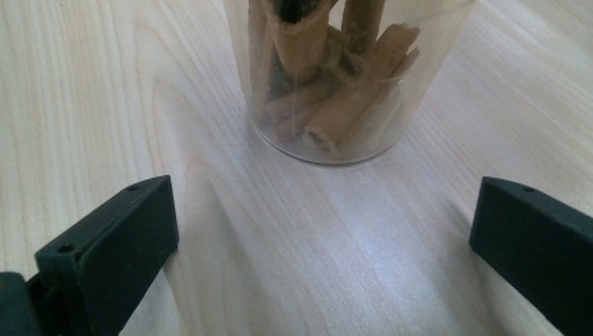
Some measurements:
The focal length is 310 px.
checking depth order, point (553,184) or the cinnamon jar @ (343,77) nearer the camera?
the cinnamon jar @ (343,77)
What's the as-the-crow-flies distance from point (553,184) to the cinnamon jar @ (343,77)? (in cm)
8.7 centimeters
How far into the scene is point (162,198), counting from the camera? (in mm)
75 millimeters
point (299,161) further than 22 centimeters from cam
no
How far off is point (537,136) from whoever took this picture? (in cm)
11.4 centimeters
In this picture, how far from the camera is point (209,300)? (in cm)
8.8 centimeters
